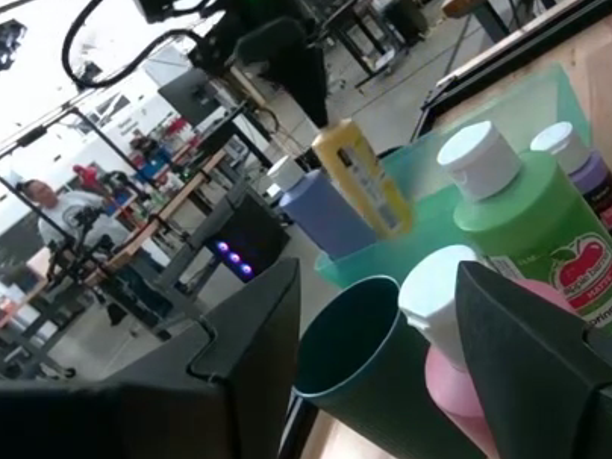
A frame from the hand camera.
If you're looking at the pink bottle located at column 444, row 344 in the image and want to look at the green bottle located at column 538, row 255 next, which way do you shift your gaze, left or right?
Right
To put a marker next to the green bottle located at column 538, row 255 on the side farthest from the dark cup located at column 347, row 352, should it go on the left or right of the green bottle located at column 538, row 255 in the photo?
Right
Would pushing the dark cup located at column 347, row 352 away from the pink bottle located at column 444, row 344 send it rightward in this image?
No
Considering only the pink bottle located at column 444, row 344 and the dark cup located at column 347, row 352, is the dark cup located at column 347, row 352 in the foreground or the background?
The background
